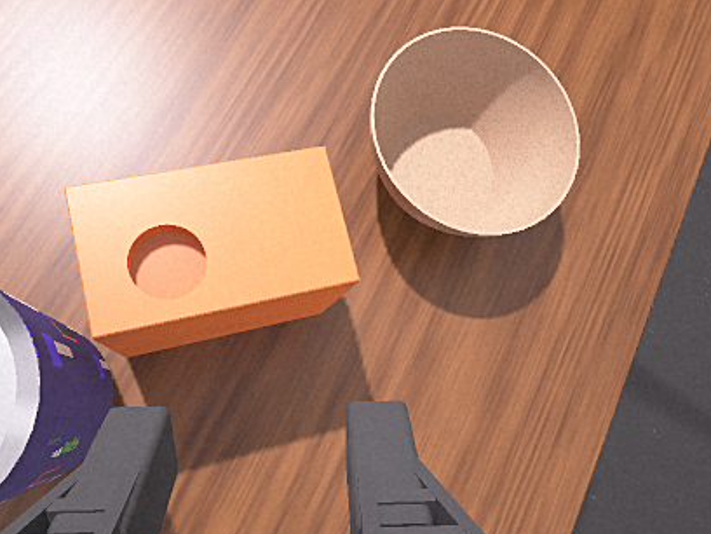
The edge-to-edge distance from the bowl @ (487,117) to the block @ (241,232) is 31 mm.
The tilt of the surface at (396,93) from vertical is 24 deg.
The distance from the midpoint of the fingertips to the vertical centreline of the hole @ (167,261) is 56 mm.
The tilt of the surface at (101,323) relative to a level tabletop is 0 deg.
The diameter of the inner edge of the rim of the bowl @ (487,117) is 96 mm.
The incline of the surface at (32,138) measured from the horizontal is 0 deg.
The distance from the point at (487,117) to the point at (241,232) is 168 mm.
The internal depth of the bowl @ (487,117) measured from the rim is 46 mm.
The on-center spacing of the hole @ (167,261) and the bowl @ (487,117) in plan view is 147 mm.
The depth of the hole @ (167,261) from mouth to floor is 8 mm.
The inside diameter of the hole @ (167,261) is 25 mm.
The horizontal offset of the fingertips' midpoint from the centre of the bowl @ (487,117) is 162 mm.
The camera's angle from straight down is 19 deg.
